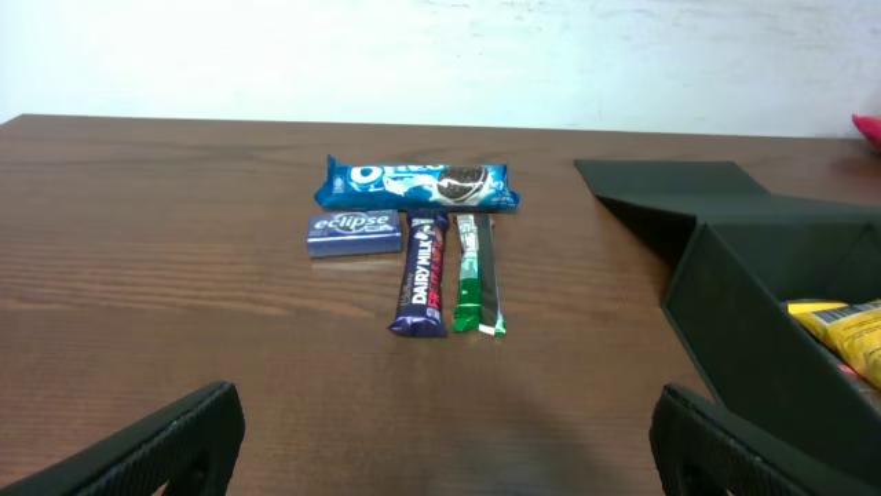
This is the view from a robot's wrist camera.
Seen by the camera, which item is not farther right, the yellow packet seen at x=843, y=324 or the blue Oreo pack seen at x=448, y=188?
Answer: the blue Oreo pack
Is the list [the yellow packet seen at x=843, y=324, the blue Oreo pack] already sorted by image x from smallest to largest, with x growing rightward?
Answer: no
